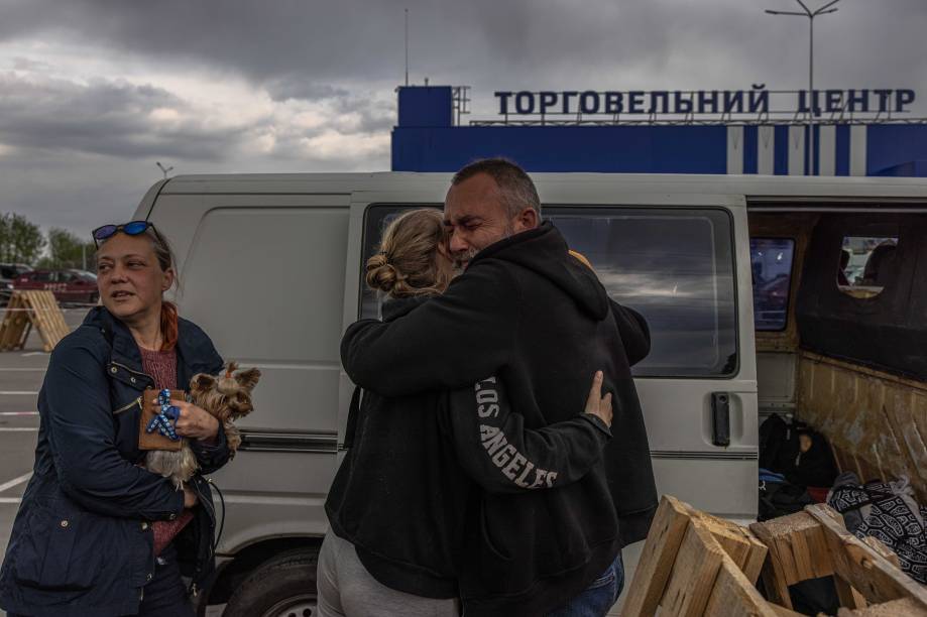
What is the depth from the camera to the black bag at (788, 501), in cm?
353.9
